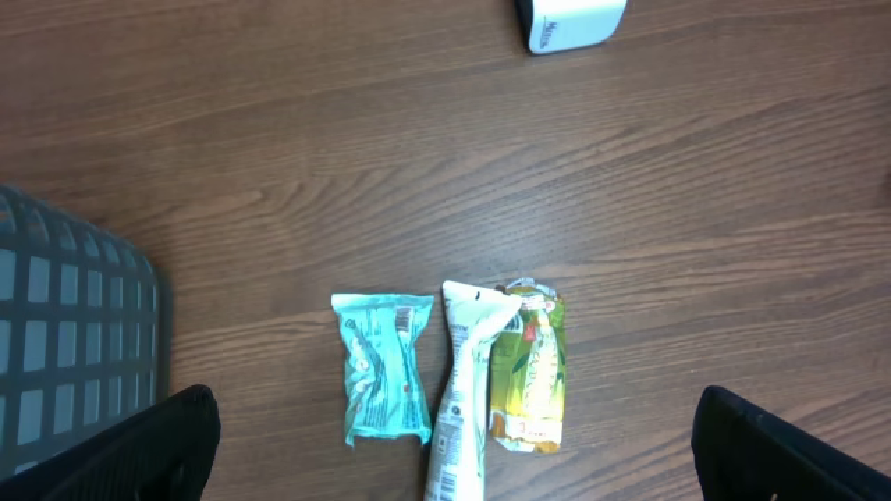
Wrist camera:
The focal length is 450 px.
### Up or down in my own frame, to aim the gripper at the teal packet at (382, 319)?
Down

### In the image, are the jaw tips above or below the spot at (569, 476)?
Above

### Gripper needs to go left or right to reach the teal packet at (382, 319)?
Left

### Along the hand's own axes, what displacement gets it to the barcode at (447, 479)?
Right by 0.0 centimeters, down by 23.4 centimeters, forward by 16.1 centimeters

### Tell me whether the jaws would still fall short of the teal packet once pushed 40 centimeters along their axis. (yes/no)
No

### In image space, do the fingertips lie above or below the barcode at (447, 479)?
Above

